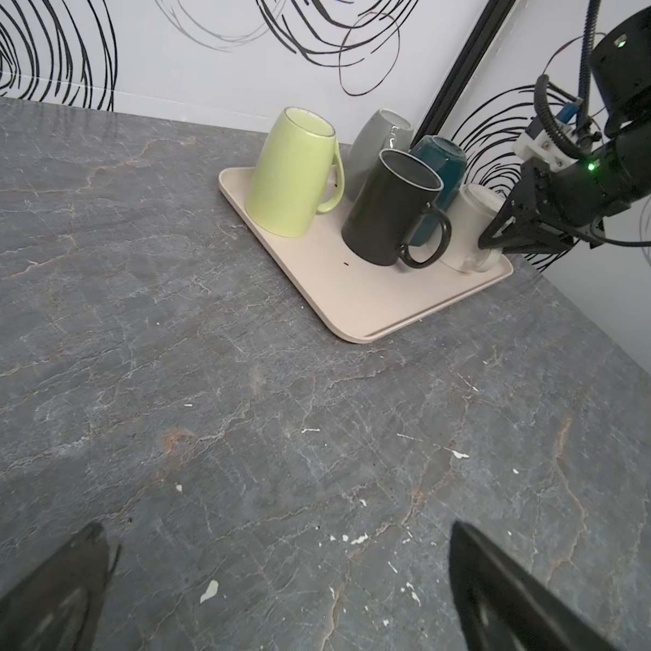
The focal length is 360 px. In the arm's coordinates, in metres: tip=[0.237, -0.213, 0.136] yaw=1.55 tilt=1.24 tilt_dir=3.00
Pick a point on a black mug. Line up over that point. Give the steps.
Black mug: pixel (401, 188)
Where the gripper would land: (192, 612)
Error right in the picture ≈ 0.147 m
Error up in the picture ≈ 0.334 m
Picture right, in the arm's axes = (cos(yaw), sin(yaw)) = (cos(1.55), sin(1.55)) = (0.021, 1.000)
Picture up, in the arm's axes = (-sin(yaw), cos(yaw)) = (-1.000, 0.021)
Move = error right × picture right + error up × picture up = 0.147 × (0.021, 1.000) + 0.334 × (-1.000, 0.021) = (-0.331, 0.154) m
New position = tip + move = (0.237, -0.213) + (-0.331, 0.154) = (-0.094, -0.059) m
Length of the move = √((-0.331)² + 0.154²) = 0.365 m
Lined up before the move (within 0.02 m)? 0.365 ≥ 0.02, so no
